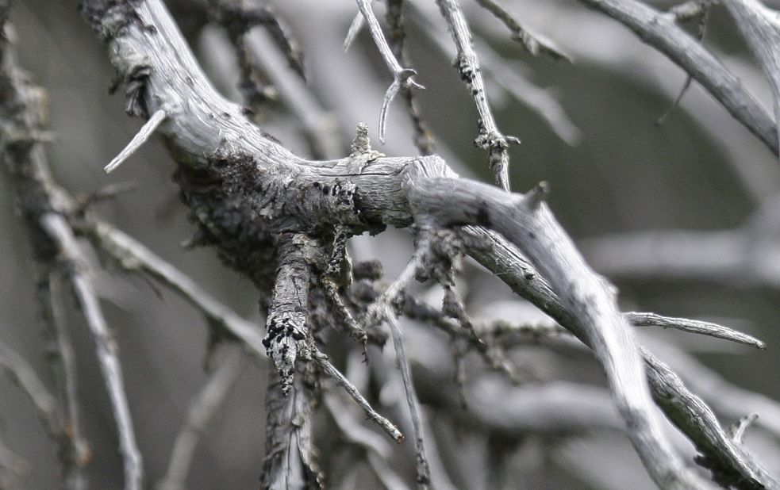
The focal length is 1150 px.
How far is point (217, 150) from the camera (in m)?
0.417
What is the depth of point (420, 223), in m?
0.352
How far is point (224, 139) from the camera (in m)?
0.418
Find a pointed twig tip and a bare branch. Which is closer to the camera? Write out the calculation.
Pointed twig tip: pixel (137, 139), depth ≈ 39.7 cm
Bare branch: pixel (66, 383), depth ≈ 57.8 cm
Comparison: 39.7 < 57.8
Answer: pointed twig tip
